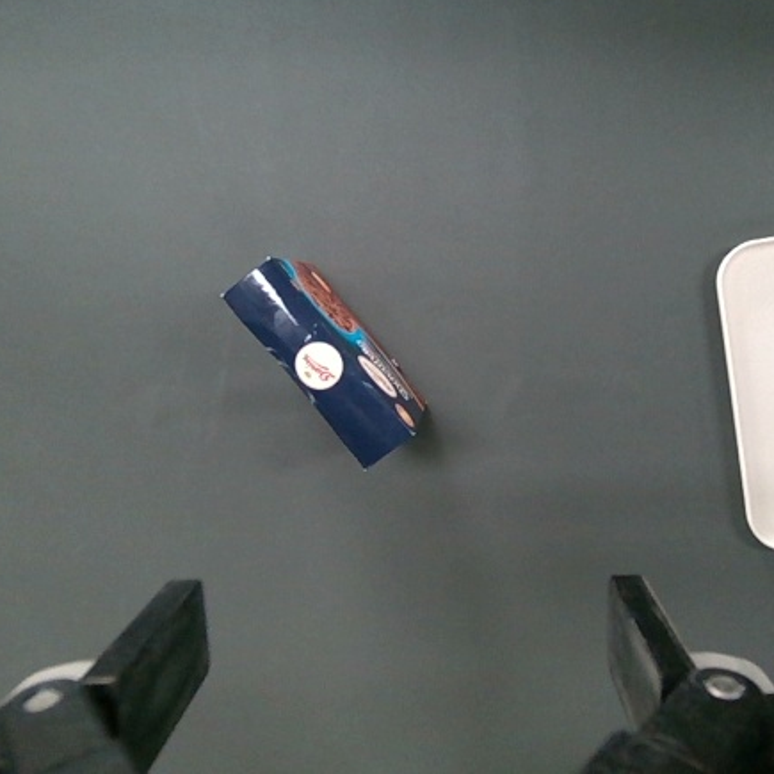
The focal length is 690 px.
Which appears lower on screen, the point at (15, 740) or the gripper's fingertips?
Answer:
the point at (15, 740)
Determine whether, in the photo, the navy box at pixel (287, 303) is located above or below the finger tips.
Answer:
above
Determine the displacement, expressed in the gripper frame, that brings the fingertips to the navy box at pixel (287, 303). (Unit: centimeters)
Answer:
left by 9.8, up by 3.7, forward by 31.6
